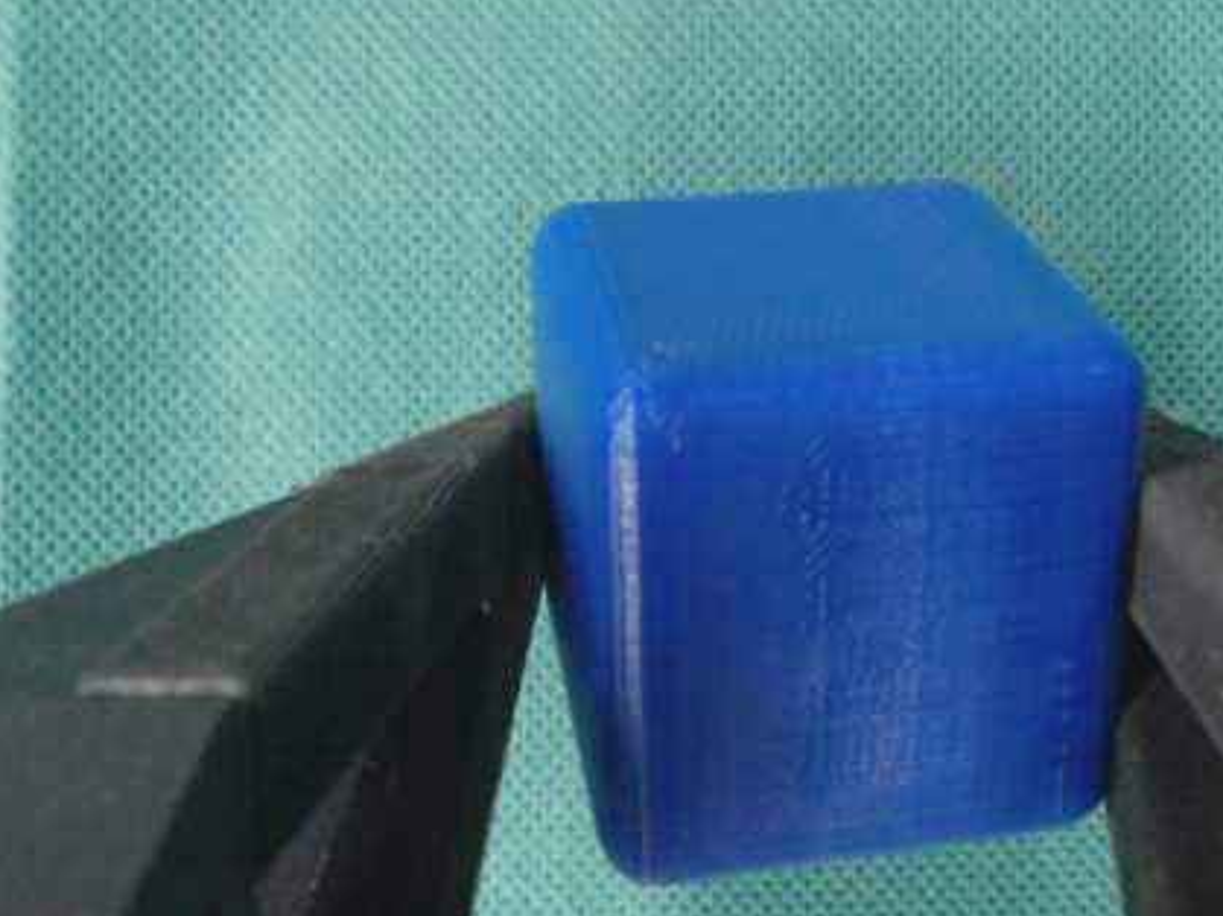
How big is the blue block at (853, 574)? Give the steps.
Real size ≈ 5.3 cm
Edges: (823, 190), (875, 856)
Size in pixels = √((875 - 823)² + (856 - 190)²) = 668 px
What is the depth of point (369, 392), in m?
0.186
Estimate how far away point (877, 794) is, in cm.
13.4
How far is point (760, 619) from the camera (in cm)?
12.8
